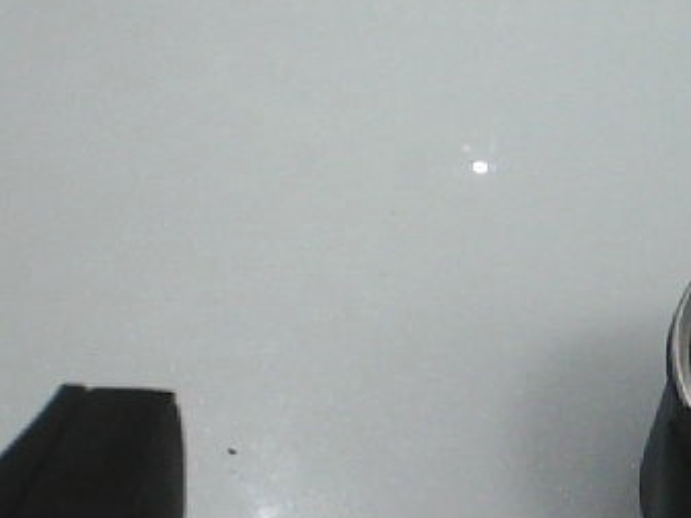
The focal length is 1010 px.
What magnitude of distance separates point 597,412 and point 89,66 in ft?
1.275

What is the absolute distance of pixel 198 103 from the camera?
24.43 inches

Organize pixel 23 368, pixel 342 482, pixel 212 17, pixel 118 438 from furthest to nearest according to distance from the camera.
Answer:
1. pixel 212 17
2. pixel 23 368
3. pixel 342 482
4. pixel 118 438

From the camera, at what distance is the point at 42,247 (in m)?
0.521

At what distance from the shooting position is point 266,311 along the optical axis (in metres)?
0.489

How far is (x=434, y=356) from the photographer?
0.465m

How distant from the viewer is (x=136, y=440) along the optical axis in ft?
0.330

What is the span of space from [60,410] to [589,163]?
1.679 feet

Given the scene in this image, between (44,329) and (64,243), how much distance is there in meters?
0.061

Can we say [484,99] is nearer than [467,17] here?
Yes

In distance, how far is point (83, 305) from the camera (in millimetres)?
490

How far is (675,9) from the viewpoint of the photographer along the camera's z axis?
2.387 feet

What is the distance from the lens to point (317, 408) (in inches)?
17.46

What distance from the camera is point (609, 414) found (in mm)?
437

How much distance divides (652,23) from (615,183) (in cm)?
20.3

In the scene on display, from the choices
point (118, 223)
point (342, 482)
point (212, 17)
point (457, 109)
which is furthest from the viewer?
point (212, 17)

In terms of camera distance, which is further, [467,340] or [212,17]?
[212,17]

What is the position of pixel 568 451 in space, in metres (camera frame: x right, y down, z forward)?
(0.094, 0.081, 0.423)

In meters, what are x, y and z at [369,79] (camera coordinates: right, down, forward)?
(0.015, -0.116, 0.645)

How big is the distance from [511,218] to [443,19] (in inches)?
8.77

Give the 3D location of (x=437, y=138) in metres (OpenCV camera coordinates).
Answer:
(0.055, -0.072, 0.599)

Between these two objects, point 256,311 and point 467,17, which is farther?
point 467,17

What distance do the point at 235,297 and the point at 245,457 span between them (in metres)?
0.097
